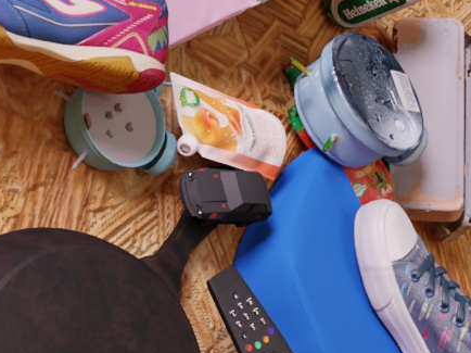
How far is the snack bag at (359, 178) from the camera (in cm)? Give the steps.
Endpoints: (283, 70), (391, 199)
True span ≈ 15.4 cm
Span in the image = √((391 − 283)² + (199 − 70)²) = 168 px
Focal length ≈ 1000 px
Distance from the camera = focal length × true span ÷ span in the image = 1000 × 15.4 ÷ 168 = 91.7 cm
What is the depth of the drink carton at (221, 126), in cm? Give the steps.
Endpoints: (173, 107), (285, 154)
True span ≈ 9.6 cm
Span in the image = √((285 − 173)² + (154 − 107)²) = 121 px
Distance from the camera = focal length × true span ÷ span in the image = 1000 × 9.6 ÷ 121 = 79.3 cm
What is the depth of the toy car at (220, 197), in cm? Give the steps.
Endpoints: (180, 195), (269, 198)
True span ≈ 6.7 cm
Span in the image = √((269 − 180)² + (198 − 195)²) = 89 px
Distance from the camera = focal length × true span ÷ span in the image = 1000 × 6.7 ÷ 89 = 75.3 cm
